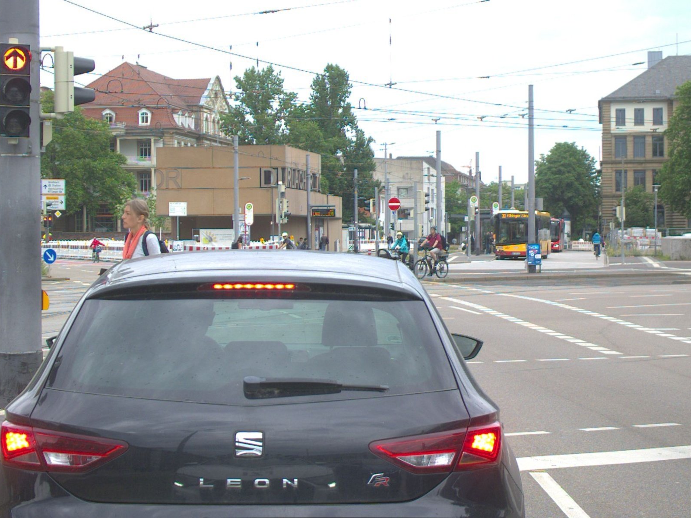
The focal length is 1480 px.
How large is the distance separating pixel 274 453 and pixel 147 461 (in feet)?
1.17

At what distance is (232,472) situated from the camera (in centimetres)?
416

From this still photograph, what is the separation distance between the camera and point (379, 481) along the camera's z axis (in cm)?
419

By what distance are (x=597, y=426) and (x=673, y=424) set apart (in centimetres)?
68

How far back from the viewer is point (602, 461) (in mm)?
10431

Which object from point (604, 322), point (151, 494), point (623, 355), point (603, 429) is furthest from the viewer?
point (604, 322)

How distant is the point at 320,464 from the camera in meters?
4.17

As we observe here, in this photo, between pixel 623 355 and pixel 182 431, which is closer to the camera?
pixel 182 431

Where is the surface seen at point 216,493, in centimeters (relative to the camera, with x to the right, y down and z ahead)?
(-37, 66, 420)

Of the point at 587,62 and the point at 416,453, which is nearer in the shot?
the point at 416,453

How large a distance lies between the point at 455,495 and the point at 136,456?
940 mm

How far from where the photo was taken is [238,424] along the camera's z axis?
423 centimetres

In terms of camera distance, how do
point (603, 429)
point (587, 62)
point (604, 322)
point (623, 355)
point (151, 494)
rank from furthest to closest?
point (587, 62) → point (604, 322) → point (623, 355) → point (603, 429) → point (151, 494)

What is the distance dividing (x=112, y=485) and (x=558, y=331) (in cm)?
2102

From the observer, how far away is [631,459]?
10.5 m

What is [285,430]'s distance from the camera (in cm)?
421

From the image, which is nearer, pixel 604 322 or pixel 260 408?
pixel 260 408

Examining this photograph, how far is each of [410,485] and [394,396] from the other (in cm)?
33

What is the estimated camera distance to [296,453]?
4215mm

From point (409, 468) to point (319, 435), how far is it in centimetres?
27

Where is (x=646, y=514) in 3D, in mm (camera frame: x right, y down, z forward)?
(1682, 1421, 8294)

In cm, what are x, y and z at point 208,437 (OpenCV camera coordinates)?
(-39, 50, 419)

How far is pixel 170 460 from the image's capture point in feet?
13.7
